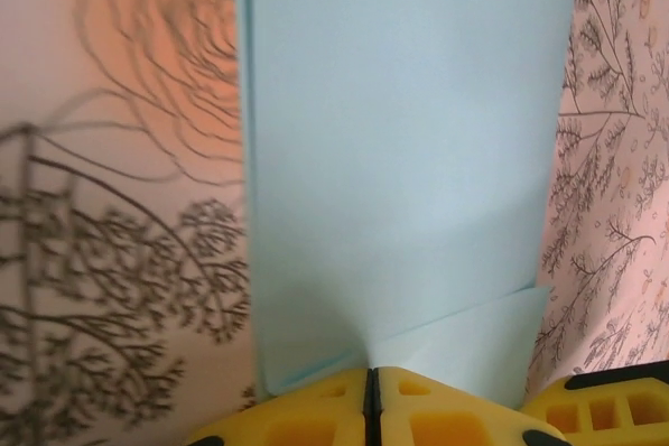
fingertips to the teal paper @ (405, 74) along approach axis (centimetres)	1.9
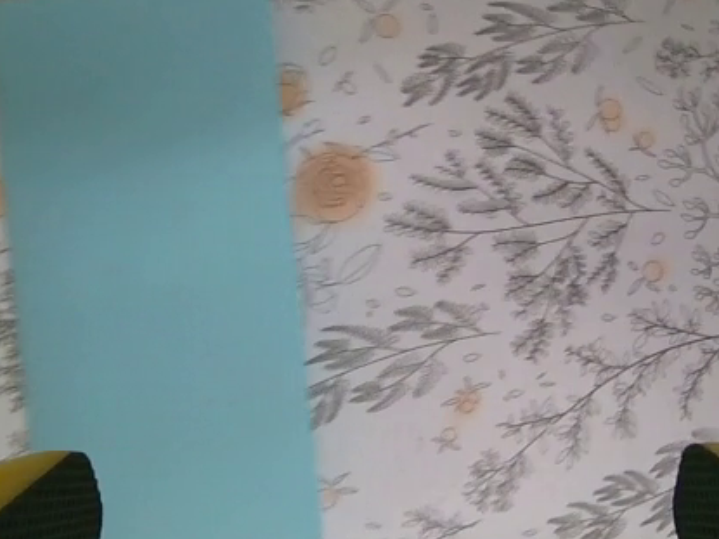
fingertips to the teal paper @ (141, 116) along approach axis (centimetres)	16.2
